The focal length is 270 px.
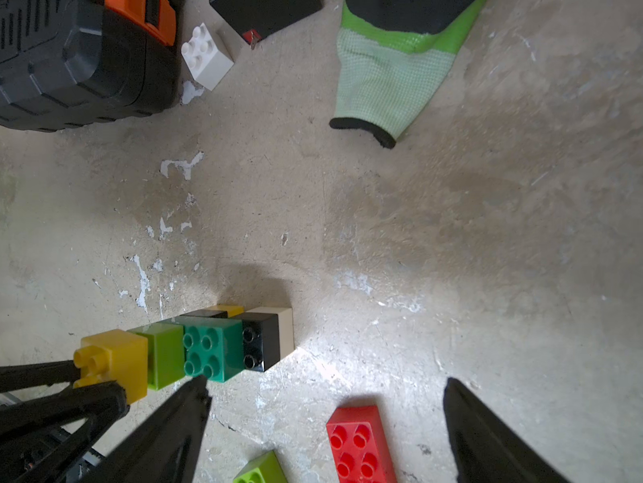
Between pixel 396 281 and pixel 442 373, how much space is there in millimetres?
59

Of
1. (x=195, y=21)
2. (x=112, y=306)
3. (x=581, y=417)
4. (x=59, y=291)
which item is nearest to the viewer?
(x=581, y=417)

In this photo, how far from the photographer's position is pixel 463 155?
0.541 feet

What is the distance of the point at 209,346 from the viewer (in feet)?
0.557

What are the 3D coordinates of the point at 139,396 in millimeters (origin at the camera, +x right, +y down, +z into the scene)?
(-104, 82, 154)

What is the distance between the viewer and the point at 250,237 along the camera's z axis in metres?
0.230

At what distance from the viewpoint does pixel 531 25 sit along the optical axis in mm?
151

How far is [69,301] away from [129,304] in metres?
0.129

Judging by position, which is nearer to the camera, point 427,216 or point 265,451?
point 427,216

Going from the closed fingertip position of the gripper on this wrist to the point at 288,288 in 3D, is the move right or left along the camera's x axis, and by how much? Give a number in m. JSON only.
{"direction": "left", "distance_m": 0.026}

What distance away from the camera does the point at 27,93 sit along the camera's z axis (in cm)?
24.5

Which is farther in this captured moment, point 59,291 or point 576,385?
point 59,291

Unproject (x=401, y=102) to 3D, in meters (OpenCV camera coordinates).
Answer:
(0.048, -0.078, 0.163)

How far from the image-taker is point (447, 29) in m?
0.149

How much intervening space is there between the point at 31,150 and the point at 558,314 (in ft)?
2.054

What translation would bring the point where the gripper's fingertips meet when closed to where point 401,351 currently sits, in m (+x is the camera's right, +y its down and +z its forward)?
(0.053, 0.017, 0.084)

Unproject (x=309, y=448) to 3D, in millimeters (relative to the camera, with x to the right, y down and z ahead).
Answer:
(-10, 147, 208)

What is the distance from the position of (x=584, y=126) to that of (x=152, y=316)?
1.207ft

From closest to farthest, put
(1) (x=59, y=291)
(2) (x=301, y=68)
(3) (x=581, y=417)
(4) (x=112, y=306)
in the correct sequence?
(3) (x=581, y=417), (2) (x=301, y=68), (4) (x=112, y=306), (1) (x=59, y=291)

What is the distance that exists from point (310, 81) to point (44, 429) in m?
0.237

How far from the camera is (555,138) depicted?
0.147 metres

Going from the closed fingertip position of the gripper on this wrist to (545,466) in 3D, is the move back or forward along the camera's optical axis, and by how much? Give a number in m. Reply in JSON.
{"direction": "back", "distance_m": 0.034}

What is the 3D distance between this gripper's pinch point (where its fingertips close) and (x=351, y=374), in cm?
10.7

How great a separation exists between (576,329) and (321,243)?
5.99 inches

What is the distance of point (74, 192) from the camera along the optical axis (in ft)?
1.132

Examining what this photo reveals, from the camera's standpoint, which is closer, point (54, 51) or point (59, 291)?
point (54, 51)

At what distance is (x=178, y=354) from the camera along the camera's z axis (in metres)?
0.173
